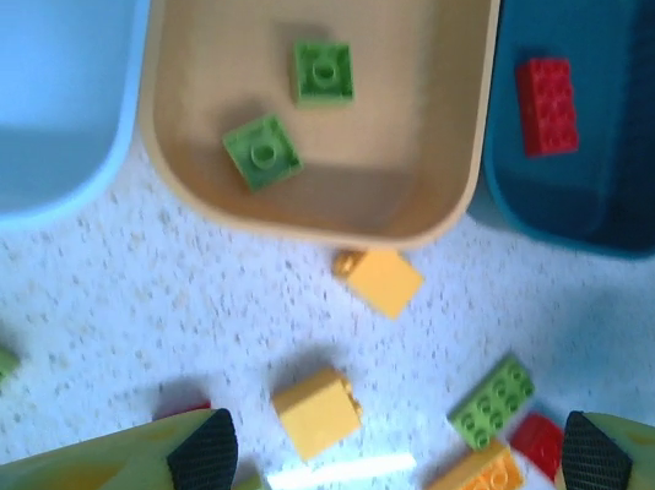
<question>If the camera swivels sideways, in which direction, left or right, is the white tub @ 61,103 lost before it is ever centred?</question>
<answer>right</answer>
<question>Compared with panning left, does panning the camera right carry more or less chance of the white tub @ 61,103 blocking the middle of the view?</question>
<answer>less</answer>
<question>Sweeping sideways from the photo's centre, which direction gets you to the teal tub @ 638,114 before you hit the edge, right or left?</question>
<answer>right</answer>
